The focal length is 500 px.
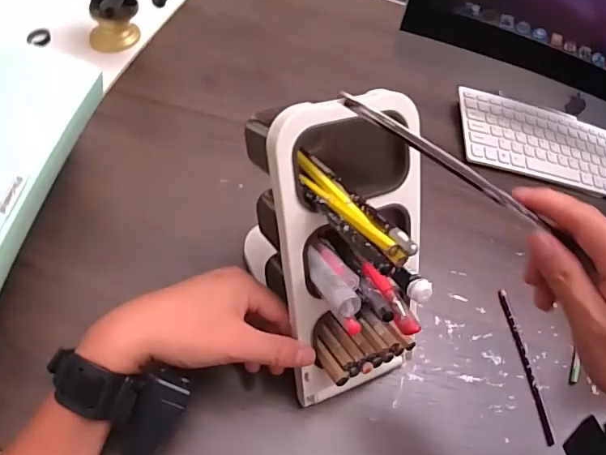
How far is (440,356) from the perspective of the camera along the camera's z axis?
42.9 cm

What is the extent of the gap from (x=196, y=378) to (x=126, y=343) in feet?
0.338

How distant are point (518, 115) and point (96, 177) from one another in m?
0.527

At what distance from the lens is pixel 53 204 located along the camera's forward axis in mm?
440

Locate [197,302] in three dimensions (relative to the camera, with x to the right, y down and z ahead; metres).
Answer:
(-0.067, 0.048, 0.310)

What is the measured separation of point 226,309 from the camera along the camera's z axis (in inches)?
12.49

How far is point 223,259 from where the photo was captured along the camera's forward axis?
0.451 metres

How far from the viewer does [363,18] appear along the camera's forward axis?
0.718 metres

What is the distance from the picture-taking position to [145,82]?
0.555 metres

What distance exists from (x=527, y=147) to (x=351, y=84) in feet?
0.796

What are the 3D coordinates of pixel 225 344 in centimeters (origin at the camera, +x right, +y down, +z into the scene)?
(-4.9, 7.4, 30.8)

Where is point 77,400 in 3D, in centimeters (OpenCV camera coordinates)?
(-14.0, 10.9, 27.6)

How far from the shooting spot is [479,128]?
0.590 m

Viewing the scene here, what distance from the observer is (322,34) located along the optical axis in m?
0.674

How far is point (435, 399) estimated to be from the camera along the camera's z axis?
407mm

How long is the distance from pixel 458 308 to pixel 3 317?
16.51 inches
